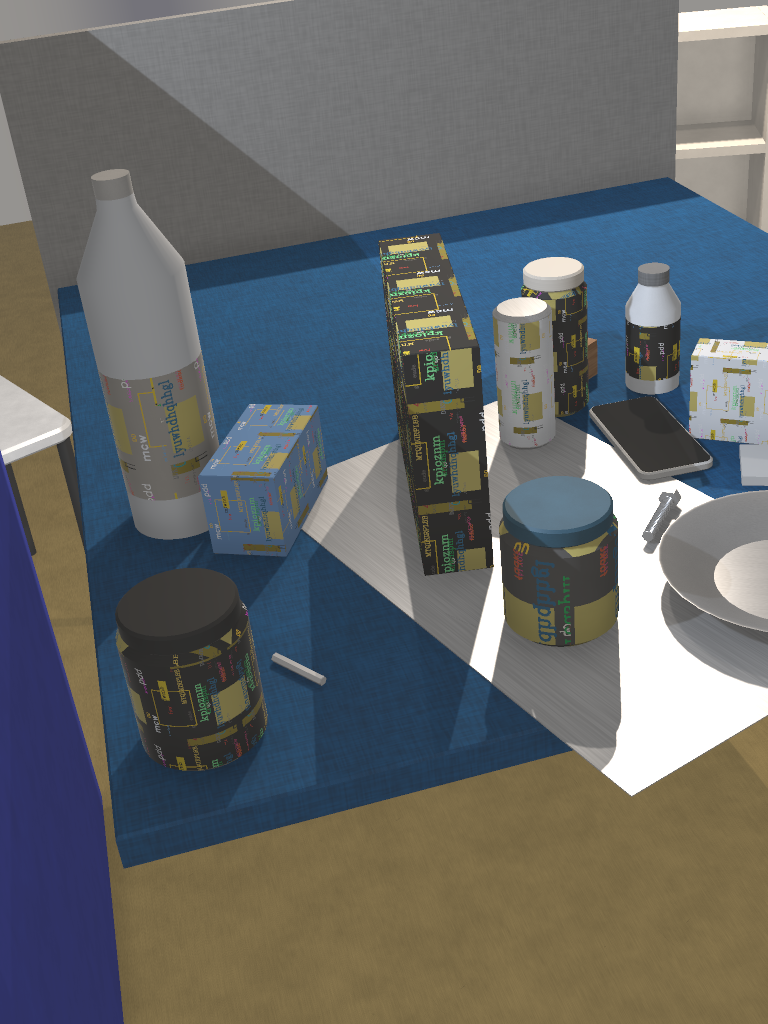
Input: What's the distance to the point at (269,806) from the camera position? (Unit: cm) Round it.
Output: approx. 81 cm
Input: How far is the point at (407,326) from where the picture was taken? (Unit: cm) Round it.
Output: approx. 95 cm
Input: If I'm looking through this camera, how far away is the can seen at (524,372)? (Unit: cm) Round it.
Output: approx. 112 cm
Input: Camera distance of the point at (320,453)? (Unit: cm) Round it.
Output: approx. 113 cm
